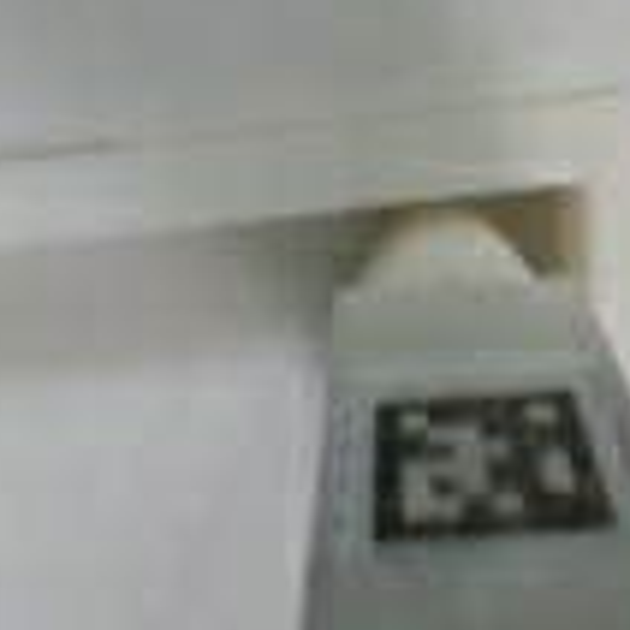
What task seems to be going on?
Possibly reaching under a white edge with a gripper
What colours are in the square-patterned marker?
The marker is black and white.
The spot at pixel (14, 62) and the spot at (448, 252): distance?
2.2 in
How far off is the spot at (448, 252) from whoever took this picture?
4.9 in
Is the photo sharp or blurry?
The photo is blurry.
